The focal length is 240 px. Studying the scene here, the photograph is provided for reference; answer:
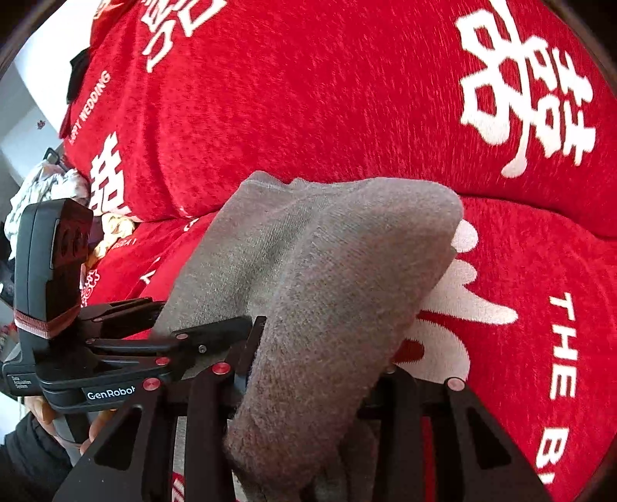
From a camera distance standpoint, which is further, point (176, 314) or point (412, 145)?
point (412, 145)

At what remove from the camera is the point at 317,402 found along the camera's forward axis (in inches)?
2.73

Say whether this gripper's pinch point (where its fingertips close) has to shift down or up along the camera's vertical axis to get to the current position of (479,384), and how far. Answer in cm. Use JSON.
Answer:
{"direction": "down", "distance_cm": 4.8}

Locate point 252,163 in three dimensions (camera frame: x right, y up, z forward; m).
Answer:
(-0.062, 0.127, 0.277)

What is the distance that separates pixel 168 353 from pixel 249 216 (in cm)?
12.9

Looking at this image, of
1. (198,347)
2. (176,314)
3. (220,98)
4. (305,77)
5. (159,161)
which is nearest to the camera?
(198,347)

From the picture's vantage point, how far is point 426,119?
162 mm

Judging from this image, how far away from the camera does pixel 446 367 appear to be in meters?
0.134

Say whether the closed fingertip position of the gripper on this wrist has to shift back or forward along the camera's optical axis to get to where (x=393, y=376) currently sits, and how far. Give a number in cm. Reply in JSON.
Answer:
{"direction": "back", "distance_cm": 5.4}

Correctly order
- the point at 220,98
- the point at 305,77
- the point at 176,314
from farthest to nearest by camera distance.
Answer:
the point at 220,98 > the point at 305,77 > the point at 176,314

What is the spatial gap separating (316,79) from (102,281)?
650mm

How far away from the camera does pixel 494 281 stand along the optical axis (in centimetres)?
15.7

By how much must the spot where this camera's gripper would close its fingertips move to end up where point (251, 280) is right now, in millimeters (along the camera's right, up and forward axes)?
(-34, 26, 22)

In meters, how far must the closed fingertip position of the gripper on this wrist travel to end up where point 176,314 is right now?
0.091

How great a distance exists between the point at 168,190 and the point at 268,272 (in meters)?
0.395

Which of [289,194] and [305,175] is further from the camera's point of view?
[305,175]

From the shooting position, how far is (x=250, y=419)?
63 mm

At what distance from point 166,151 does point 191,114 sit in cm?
11.0

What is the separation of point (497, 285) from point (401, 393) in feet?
0.539

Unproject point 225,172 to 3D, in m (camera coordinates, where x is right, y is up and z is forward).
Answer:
(-0.107, 0.128, 0.305)

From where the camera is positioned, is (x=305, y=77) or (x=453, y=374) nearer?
(x=453, y=374)

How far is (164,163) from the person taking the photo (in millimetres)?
351

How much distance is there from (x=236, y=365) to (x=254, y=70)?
265 mm

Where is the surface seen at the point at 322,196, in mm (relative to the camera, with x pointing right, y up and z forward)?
(16, 54, 185)

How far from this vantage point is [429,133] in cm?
17.1

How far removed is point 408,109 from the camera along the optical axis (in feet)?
0.534

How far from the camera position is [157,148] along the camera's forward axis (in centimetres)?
33.3
